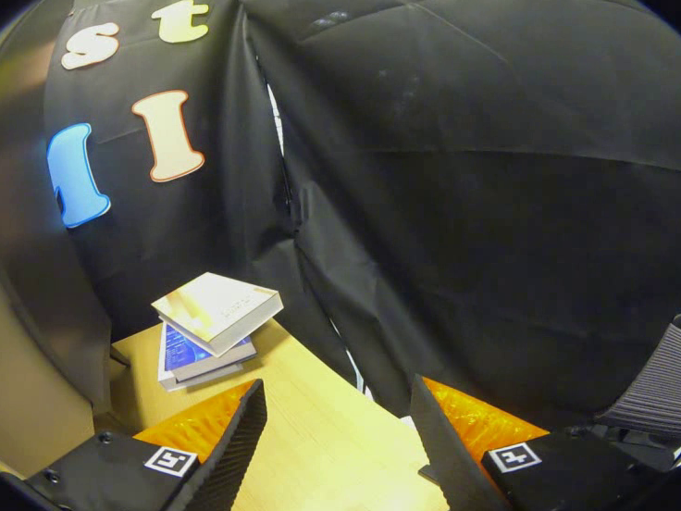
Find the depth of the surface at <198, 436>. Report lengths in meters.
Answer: ~0.080 meters
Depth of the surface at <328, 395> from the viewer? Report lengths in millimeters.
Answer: ~392 millimeters
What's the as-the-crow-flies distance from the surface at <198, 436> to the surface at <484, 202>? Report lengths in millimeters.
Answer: ~531 millimeters
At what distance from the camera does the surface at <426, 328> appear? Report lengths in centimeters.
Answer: ~72.3 centimeters
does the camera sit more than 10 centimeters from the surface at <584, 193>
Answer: Yes
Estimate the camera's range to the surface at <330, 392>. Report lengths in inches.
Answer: ~15.7 inches
